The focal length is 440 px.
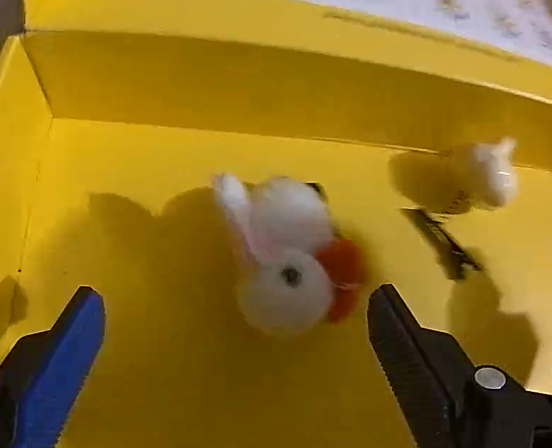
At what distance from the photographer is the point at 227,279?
0.165m

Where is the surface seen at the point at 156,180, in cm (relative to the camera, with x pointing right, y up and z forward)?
(-4.8, 1.7, 17.3)

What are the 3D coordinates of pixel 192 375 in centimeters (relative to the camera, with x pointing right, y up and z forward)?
(-2.9, -5.5, 15.1)

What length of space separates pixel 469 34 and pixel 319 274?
130mm

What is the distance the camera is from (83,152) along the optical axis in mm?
169

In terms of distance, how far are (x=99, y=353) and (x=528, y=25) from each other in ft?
0.850

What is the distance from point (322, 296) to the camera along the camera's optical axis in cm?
13.3

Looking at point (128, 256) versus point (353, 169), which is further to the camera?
point (353, 169)

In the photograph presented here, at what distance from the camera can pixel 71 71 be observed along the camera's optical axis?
14.5 cm

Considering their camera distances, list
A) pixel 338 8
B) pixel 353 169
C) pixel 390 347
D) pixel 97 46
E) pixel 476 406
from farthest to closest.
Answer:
pixel 353 169, pixel 338 8, pixel 97 46, pixel 390 347, pixel 476 406

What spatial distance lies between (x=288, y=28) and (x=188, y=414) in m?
0.143

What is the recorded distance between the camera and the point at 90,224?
0.528 ft

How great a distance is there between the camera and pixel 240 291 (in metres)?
0.133

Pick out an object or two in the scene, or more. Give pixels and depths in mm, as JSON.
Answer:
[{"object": "small white plush clip", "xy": [486, 171], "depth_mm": 171}, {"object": "open yellow box", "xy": [156, 427], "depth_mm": 143}, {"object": "orange tuft", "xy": [341, 281], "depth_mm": 141}, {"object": "thin black hair clip", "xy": [444, 245], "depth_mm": 189}]

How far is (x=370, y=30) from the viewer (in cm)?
15.5

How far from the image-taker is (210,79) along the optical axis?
0.155 meters

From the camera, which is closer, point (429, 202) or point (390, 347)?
point (390, 347)
